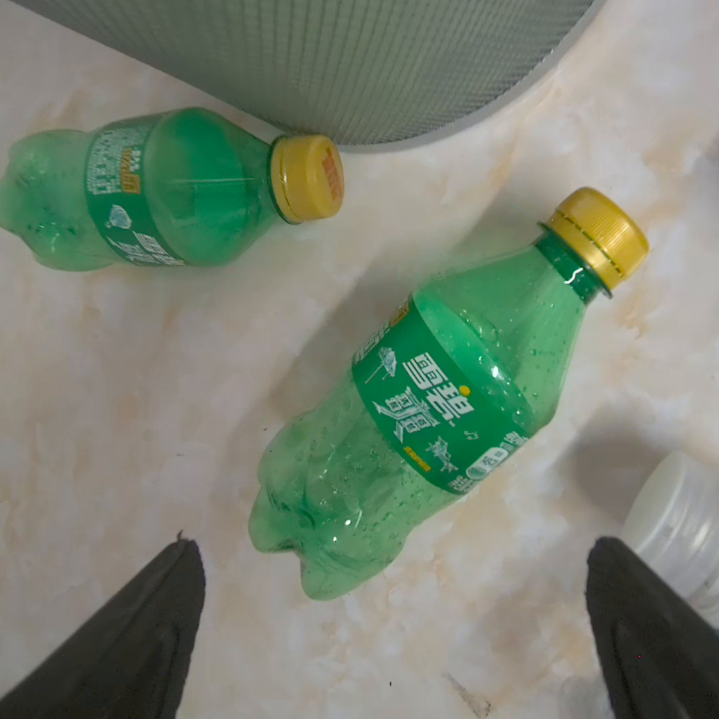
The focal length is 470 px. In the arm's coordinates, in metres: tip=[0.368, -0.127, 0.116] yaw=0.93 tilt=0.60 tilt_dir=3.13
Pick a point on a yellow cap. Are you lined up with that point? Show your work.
Yellow cap: at (599, 239)
Going straight down, the gripper lands at: (448, 481)
Error right in the picture ~ 0.043 m
Error up in the picture ~ 0.068 m
Picture right, in the arm's axes = (cos(yaw), sin(yaw)) = (cos(0.93), sin(0.93)) = (0.598, 0.802)
Picture up, in the arm's axes = (-sin(yaw), cos(yaw)) = (-0.802, 0.598)
Move = error right * picture right + error up * picture up = 0.043 * (0.598, 0.802) + 0.068 * (-0.802, 0.598) = (-0.029, 0.075) m
Target = tip + move = (0.368, -0.127) + (-0.029, 0.075) = (0.339, -0.052) m
Length of the move = sqrt((-0.029)**2 + 0.075**2) = 0.080 m
Lined up (within 0.02 m)? 0.080 >= 0.02, so no
